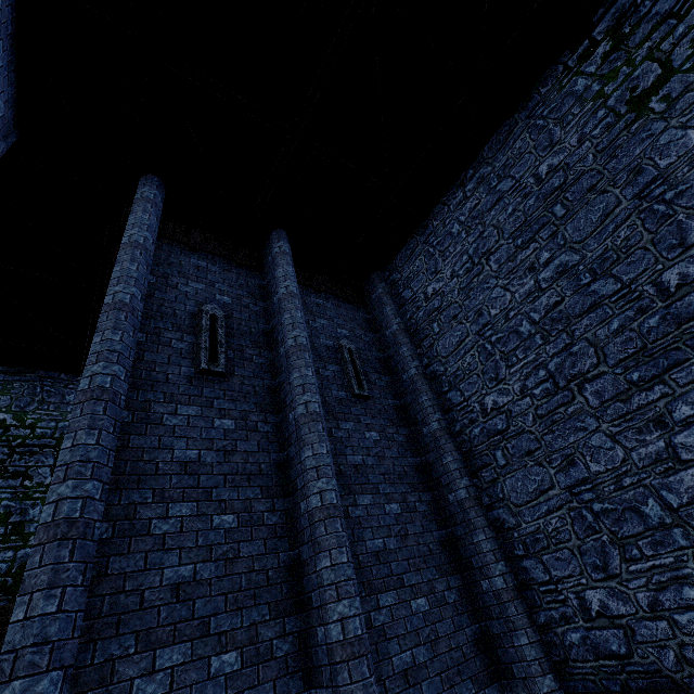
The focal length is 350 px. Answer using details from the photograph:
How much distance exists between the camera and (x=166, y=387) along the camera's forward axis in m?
5.56

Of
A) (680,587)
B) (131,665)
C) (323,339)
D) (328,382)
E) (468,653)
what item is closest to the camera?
(131,665)

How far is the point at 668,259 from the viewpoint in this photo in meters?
5.26

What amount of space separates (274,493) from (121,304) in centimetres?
368

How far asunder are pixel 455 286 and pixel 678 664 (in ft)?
23.1

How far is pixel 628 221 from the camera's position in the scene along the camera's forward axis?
580 centimetres

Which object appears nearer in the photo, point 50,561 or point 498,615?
point 50,561

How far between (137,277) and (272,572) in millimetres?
4876

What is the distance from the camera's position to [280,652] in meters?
4.28

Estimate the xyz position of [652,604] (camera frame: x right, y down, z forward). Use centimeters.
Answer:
(409, 345, 465)

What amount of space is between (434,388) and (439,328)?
5.00 feet

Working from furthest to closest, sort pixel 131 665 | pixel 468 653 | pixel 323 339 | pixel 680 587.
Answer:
pixel 323 339 > pixel 468 653 > pixel 680 587 > pixel 131 665

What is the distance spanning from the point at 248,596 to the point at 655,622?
17.6ft

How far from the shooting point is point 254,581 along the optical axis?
15.0ft

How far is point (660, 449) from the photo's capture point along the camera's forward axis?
193 inches

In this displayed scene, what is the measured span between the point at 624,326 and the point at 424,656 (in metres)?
5.96

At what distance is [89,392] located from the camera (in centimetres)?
416

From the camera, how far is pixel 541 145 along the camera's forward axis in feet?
24.3

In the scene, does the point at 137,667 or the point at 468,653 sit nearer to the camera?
the point at 137,667

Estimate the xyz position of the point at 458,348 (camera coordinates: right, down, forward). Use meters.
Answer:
(2.60, 0.04, 8.10)

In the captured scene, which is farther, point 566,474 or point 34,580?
point 566,474

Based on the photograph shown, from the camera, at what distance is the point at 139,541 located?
418 cm

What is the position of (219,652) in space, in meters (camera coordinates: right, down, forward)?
(-1.46, 3.49, 3.96)
